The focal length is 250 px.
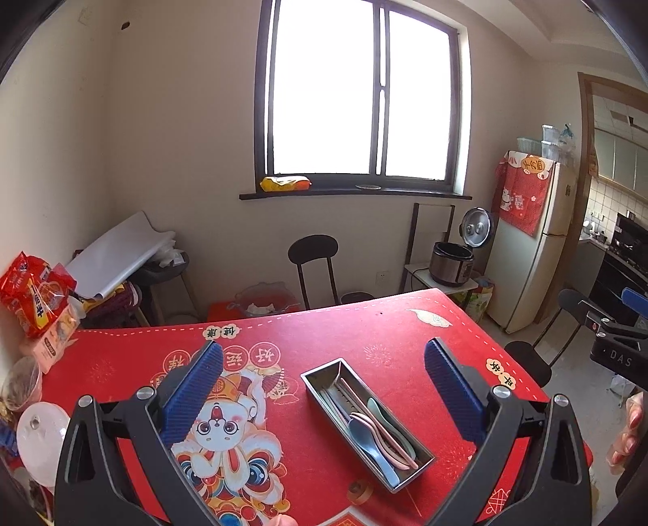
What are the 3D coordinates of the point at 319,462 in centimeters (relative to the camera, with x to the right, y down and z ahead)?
(-0.5, 32.1, 32.4)

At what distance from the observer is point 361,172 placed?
1444 millimetres

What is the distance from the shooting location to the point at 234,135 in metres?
1.037

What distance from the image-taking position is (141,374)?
43.6 cm

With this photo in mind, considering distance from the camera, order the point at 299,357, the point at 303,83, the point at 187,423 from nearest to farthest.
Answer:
the point at 187,423 < the point at 299,357 < the point at 303,83

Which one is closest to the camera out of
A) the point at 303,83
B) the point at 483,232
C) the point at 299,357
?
the point at 299,357

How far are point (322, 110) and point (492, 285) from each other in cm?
176.9

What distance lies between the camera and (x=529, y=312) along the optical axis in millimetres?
1528

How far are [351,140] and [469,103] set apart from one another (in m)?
0.977

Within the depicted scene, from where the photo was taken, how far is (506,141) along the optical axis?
1419mm

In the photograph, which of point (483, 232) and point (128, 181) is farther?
point (483, 232)

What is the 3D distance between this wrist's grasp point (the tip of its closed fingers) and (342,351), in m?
0.465

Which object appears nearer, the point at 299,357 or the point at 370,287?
the point at 299,357

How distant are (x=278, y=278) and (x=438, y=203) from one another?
1.161 meters

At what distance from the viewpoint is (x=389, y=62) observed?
1095 millimetres

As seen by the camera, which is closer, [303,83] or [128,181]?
[128,181]

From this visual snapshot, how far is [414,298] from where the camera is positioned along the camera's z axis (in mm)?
764

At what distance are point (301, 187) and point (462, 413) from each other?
1.257 m

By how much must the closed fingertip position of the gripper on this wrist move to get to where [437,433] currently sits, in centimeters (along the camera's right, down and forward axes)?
(21.7, 27.4, 22.7)

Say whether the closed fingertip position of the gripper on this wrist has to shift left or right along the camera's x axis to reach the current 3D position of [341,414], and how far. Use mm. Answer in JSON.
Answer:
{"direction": "right", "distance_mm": 37}

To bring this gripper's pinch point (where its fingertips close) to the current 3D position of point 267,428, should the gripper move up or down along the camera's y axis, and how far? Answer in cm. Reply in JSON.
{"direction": "down", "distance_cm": 25.4}

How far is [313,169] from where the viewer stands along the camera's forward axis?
1357mm

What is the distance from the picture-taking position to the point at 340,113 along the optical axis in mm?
1235

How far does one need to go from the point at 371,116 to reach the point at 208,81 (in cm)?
94.6

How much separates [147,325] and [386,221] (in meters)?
1.400

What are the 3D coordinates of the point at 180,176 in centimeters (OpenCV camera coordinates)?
(-70.0, -46.3, 103.4)

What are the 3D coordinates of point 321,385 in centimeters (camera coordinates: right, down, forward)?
(-0.1, 23.8, 47.2)
